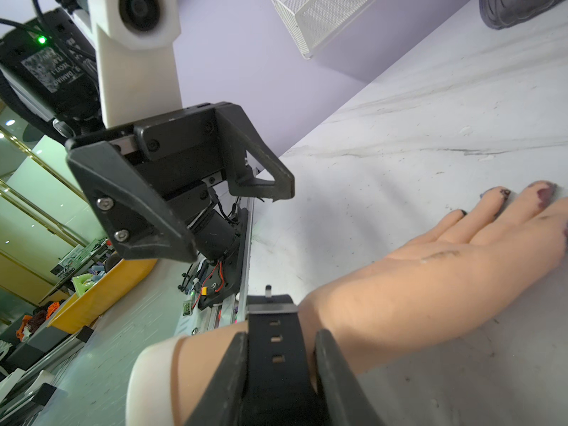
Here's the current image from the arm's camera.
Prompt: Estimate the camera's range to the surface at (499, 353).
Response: The camera is 12.3 centimetres from the surface at (499, 353).

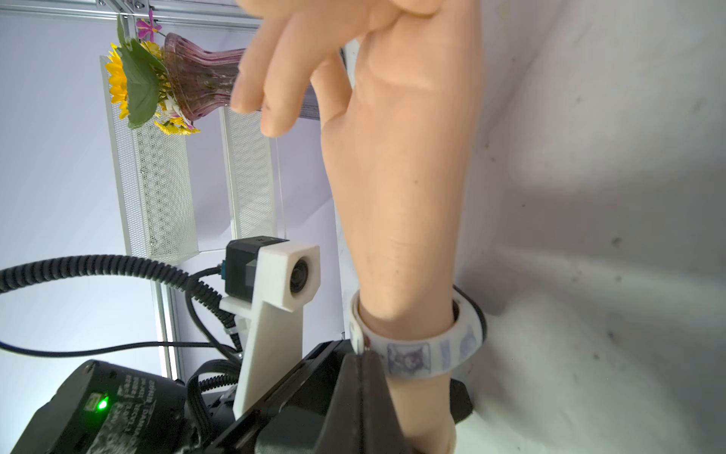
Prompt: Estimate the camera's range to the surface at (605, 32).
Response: The camera is 6.3 centimetres from the surface at (605, 32).

